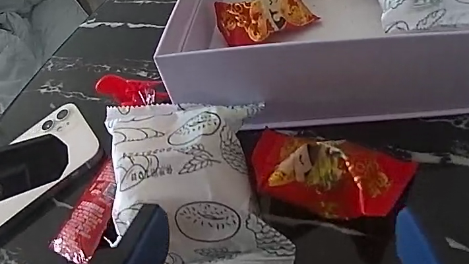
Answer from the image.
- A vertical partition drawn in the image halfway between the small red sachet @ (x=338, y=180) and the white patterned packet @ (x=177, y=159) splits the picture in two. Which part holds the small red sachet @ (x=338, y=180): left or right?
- Right
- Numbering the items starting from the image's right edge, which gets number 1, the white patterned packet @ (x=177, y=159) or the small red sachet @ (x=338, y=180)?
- The small red sachet
